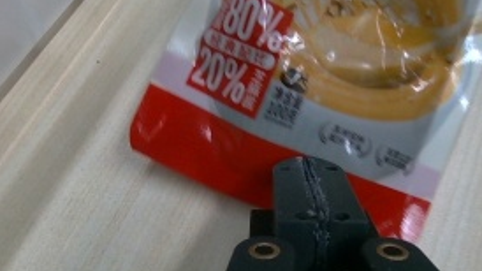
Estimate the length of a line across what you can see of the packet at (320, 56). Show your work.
Physical span ≈ 9.0 cm
Opposite edges: (188, 9), (465, 108)
Apparent span = sqrt((465 - 188)^2 + (108 - 9)^2) = 294 px
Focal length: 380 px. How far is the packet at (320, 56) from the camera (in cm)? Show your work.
Depth = focal length * physical span / apparent span = 380 * 9.0 / 294 = 11.6 cm
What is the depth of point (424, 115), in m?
0.12
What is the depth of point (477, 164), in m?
0.14
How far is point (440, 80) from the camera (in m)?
0.12
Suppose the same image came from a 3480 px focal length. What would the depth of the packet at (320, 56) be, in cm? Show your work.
Depth = focal length * physical span / apparent span = 3480 * 9.0 / 294 = 106.5 cm
